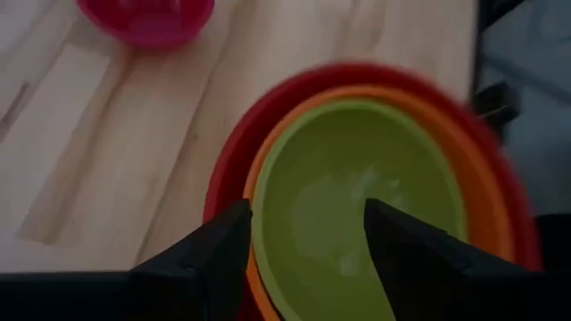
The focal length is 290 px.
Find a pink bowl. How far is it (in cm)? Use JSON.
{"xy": [153, 23], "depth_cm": 29.5}
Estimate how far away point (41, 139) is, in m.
0.25
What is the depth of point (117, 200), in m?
0.25
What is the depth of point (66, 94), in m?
0.26
